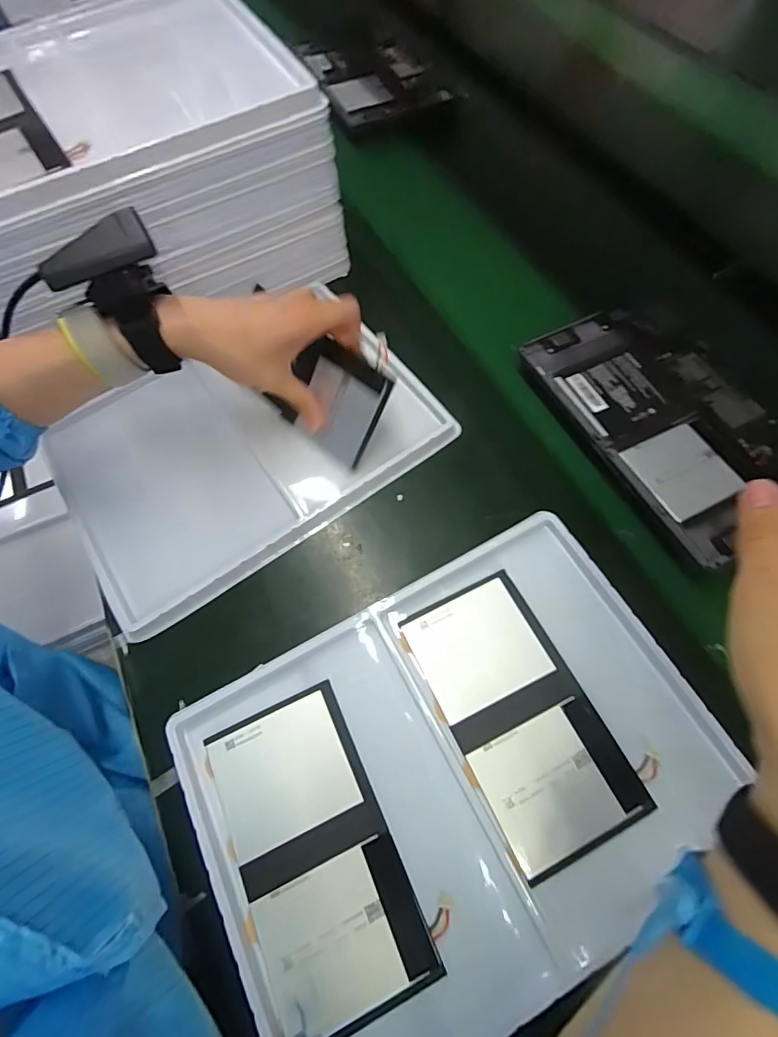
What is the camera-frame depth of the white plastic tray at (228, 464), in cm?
44.2
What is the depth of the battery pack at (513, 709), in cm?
31.9
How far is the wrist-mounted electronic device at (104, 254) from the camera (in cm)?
30.5
